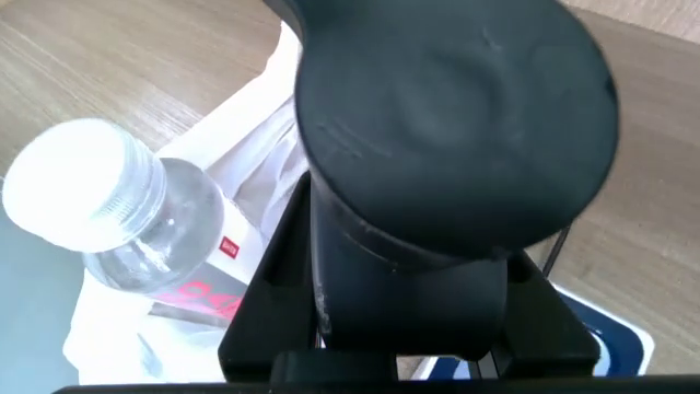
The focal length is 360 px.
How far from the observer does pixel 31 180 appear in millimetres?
100

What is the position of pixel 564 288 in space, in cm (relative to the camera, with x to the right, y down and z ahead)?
(13.6, 5.9, 21.9)

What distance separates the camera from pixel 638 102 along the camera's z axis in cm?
27.3

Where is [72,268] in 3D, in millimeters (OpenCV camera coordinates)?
(-217, 59, 276)

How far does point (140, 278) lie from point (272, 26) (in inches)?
12.91

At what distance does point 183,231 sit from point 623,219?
0.267 meters

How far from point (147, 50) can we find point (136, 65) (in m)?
0.022

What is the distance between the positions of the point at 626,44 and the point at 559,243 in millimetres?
200

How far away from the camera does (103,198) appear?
0.334 feet

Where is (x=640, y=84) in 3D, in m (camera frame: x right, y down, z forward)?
(0.234, -0.087, 0.279)

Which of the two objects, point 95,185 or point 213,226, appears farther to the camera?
point 213,226

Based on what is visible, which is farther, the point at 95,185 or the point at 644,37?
the point at 644,37

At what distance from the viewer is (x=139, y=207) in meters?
0.111

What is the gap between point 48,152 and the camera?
10.4cm

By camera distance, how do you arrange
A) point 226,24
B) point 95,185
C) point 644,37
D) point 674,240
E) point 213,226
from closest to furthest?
point 95,185 → point 213,226 → point 674,240 → point 644,37 → point 226,24

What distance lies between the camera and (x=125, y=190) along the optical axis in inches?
4.19

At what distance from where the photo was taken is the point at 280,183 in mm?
303

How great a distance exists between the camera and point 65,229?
3.95 inches

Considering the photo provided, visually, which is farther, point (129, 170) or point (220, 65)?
point (220, 65)

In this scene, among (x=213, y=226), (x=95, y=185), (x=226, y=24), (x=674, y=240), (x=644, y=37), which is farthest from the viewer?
(x=226, y=24)

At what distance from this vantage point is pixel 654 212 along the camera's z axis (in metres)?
0.234

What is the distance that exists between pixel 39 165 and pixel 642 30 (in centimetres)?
41.1
